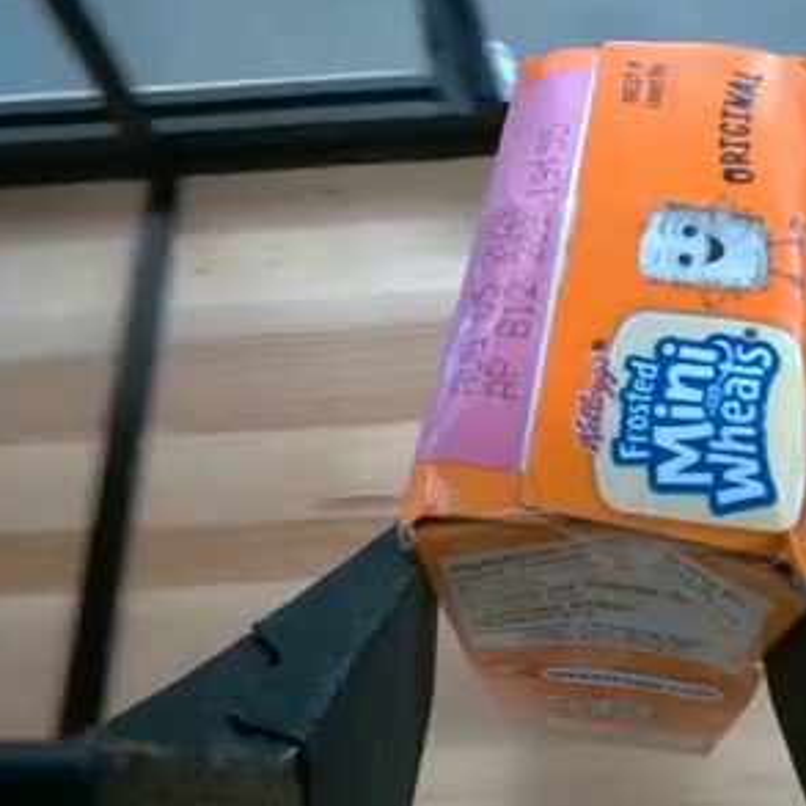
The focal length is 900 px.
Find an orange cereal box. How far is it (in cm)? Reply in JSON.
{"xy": [609, 477], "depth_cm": 8.7}
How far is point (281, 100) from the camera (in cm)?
29.3
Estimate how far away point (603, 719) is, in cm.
13.9
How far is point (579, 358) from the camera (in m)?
0.093
